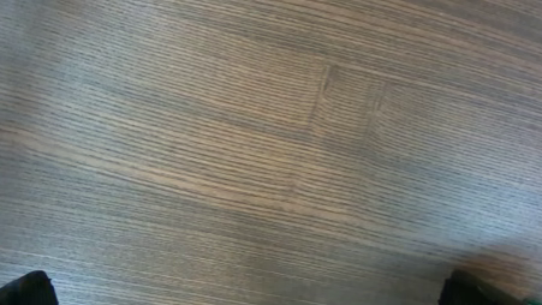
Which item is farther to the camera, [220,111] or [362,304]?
[362,304]

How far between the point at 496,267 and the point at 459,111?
11.1cm

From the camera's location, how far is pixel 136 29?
0.720 ft

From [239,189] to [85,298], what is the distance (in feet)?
0.38

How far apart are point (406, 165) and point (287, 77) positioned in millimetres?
95

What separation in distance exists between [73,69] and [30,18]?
0.04m

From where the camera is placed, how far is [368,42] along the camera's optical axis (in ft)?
0.79

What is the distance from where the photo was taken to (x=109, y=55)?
0.717 feet

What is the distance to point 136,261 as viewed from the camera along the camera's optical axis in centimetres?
23.4

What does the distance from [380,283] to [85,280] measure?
187 mm

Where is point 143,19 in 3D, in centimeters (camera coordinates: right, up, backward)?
(-7.3, 7.6, -21.9)

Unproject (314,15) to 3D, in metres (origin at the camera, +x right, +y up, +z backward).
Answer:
(0.025, 0.082, -0.234)

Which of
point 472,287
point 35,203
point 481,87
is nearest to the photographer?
point 472,287

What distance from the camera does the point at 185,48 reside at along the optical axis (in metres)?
0.23

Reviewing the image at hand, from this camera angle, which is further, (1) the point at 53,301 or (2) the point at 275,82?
(2) the point at 275,82

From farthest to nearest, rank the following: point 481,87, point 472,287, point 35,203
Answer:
point 481,87
point 35,203
point 472,287

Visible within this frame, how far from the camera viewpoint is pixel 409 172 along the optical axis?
0.25m

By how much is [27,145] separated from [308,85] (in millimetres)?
168

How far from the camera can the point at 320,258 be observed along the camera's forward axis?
25.1 cm

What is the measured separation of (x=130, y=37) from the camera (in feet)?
0.72

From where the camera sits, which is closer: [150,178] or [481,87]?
[150,178]

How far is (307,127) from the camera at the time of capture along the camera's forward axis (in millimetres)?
241

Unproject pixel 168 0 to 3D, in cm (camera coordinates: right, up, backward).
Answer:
(-5.9, 8.7, -22.0)
